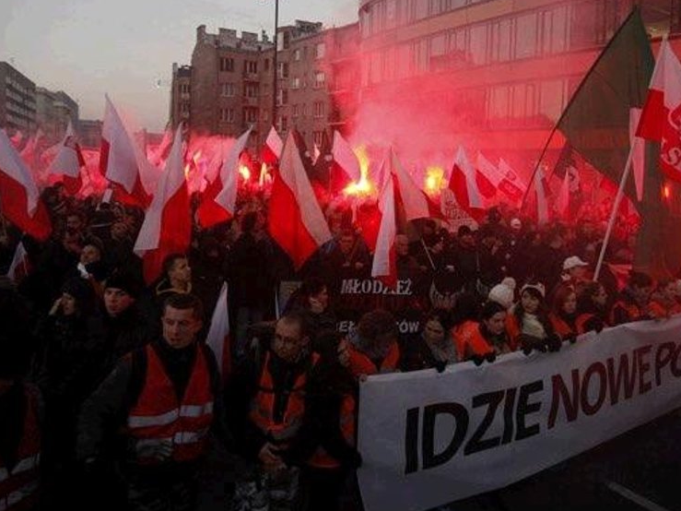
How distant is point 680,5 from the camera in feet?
92.6

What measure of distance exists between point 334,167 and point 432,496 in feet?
31.9

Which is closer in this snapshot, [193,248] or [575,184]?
[193,248]

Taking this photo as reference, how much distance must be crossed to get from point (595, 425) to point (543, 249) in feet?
19.1

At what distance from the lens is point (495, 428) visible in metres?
4.98

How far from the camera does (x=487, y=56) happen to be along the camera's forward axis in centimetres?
3734

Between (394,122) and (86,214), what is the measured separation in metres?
32.2

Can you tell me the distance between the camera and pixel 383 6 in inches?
1843

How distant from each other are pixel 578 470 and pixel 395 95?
3986cm

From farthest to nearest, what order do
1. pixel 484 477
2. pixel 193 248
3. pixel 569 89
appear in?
1. pixel 569 89
2. pixel 193 248
3. pixel 484 477

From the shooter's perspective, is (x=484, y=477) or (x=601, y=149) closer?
(x=484, y=477)

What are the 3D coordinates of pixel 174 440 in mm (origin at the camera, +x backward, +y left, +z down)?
(-3515, 881, 981)

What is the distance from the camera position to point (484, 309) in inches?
222

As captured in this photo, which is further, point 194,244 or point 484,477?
point 194,244

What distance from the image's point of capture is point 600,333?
5927mm

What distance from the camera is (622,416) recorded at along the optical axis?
20.3 ft

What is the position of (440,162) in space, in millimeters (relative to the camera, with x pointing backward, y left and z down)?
(-37402, -5572, -5152)

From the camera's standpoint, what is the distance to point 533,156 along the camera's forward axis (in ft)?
112

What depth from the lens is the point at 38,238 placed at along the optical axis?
7444mm

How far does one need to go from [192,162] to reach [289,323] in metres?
15.6

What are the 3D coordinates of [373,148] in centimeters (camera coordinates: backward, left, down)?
(-4211, -207, -669)

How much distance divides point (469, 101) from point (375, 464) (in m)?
35.7

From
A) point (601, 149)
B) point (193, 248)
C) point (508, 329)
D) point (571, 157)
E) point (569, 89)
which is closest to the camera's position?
point (508, 329)
